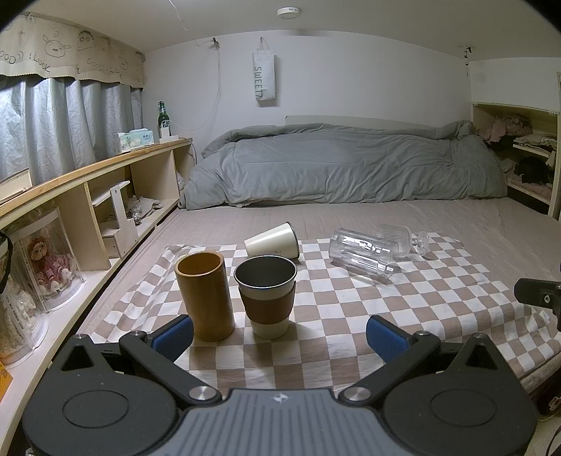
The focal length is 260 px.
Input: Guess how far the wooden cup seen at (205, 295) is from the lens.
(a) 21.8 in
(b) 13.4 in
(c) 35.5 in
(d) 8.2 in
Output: b
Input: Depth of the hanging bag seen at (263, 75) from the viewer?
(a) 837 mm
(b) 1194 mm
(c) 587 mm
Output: b
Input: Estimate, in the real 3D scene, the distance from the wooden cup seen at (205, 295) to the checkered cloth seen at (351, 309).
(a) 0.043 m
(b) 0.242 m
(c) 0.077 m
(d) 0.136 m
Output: b
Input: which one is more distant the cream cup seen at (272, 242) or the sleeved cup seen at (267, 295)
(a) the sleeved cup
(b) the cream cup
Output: b
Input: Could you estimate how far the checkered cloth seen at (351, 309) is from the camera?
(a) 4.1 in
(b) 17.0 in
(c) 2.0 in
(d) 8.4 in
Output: b
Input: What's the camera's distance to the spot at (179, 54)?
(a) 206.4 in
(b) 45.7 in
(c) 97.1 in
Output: b
